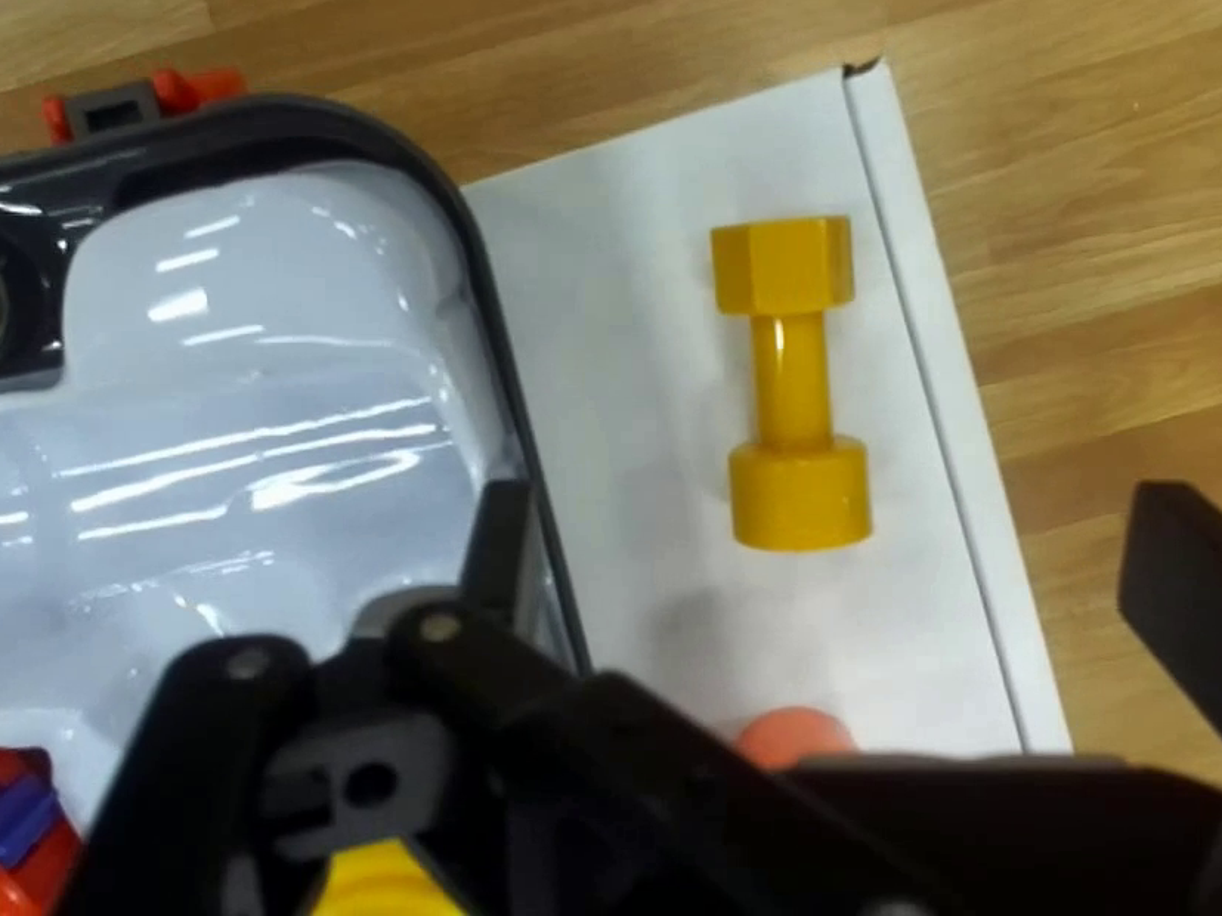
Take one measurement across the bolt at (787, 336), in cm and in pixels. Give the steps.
Real span ≈ 6.7 cm
Endpoints: (779, 219), (802, 551)
Apparent span = √((802 - 779)² + (551 - 219)²) = 333 px
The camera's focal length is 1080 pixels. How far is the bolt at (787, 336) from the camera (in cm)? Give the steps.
Distance from the camera = focal length × real span / apparent span = 1080 × 6.7 / 333 = 21.7 cm
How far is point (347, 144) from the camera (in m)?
0.18
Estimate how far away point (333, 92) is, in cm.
33.4
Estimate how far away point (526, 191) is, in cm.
22.6
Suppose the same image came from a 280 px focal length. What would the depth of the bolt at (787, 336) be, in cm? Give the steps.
Distance from the camera = focal length × real span / apparent span = 280 × 6.7 / 333 = 5.6 cm
